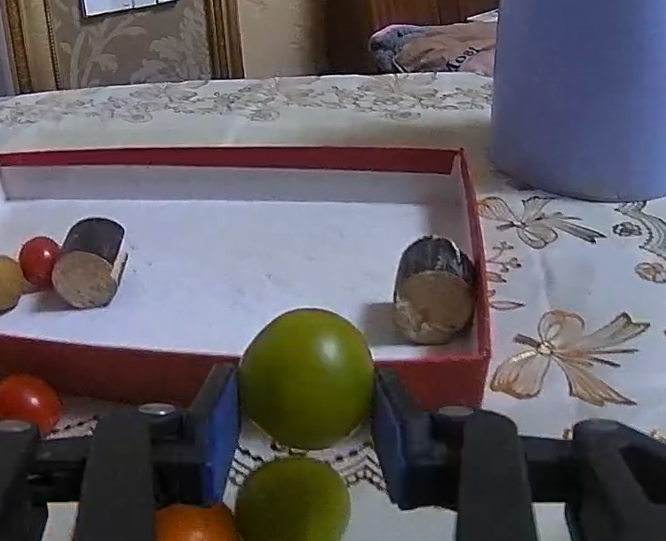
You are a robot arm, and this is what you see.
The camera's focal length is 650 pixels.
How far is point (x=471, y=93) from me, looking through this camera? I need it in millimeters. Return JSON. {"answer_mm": 609}
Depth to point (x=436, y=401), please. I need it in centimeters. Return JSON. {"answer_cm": 22.7}
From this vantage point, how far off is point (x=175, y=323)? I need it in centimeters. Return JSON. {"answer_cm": 30.1}
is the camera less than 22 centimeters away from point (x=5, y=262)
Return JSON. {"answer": false}
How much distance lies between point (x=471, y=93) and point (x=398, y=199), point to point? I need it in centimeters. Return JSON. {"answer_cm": 26.9}
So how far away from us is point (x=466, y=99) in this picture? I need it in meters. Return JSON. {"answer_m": 0.587}
